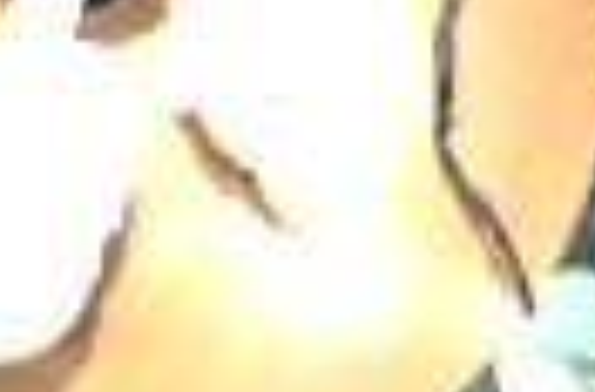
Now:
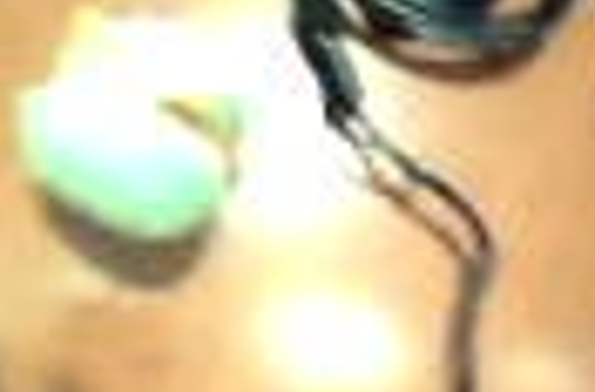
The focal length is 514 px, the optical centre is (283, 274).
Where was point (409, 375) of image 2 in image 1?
[403, 53]
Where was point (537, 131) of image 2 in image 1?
out of view
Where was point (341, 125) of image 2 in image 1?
out of view
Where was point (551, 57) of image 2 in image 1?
out of view
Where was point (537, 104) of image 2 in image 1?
out of view
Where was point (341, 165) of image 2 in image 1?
out of view
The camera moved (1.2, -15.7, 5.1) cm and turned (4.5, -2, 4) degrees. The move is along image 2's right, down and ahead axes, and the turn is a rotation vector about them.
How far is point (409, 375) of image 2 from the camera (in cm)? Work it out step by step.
In image 1: (403, 53)
Lens distortion: too large to triangulate
Depth by eye ≈ 23.1 cm
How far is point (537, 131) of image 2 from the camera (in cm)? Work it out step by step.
In image 1: out of view, so can't triangulate
Depth by eye ≈ 25.4 cm
